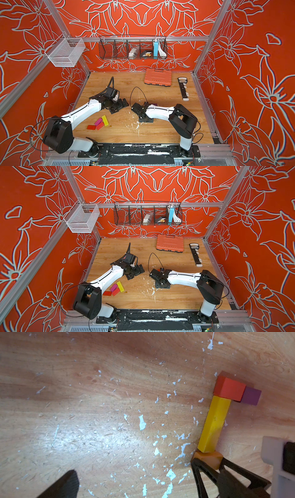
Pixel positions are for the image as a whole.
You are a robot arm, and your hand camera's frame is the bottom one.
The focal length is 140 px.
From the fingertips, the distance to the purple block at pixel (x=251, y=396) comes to 25.7 centimeters.
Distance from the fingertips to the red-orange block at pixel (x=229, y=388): 19.2 centimeters.
